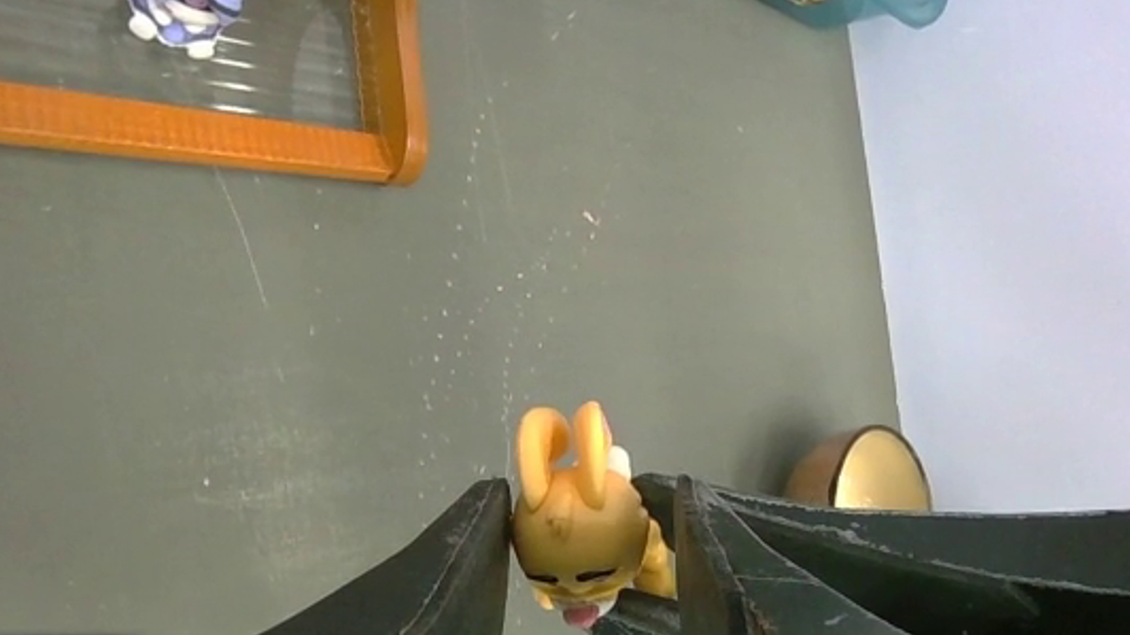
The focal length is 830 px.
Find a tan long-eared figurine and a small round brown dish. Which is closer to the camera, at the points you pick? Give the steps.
Tan long-eared figurine: pixel (585, 534), depth ≈ 13.8 cm
Small round brown dish: pixel (863, 470), depth ≈ 55.0 cm
Depths: 13.8 < 55.0
Answer: tan long-eared figurine
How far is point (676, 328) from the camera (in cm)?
52.4
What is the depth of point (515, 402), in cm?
43.8
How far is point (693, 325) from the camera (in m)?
0.54
